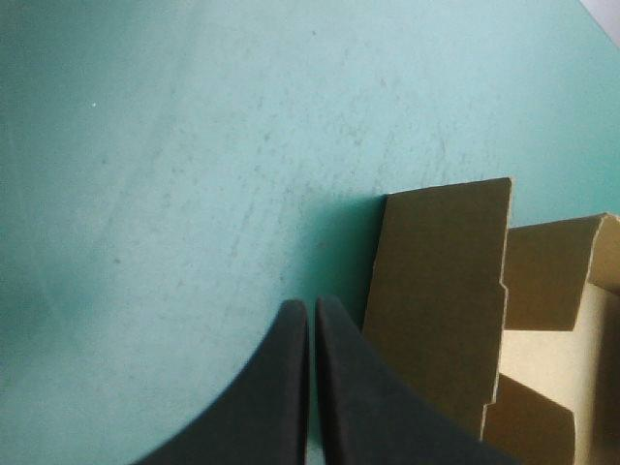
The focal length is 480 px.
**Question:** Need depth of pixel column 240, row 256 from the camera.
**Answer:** about 0.284 metres

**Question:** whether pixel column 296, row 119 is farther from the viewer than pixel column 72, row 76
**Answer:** yes

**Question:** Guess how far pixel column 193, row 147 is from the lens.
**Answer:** about 0.272 metres

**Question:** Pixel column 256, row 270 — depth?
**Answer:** about 0.289 metres

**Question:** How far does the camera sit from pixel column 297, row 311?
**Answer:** about 0.108 metres

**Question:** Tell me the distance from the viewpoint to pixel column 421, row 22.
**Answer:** about 0.385 metres

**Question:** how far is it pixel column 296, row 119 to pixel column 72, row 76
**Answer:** about 0.132 metres

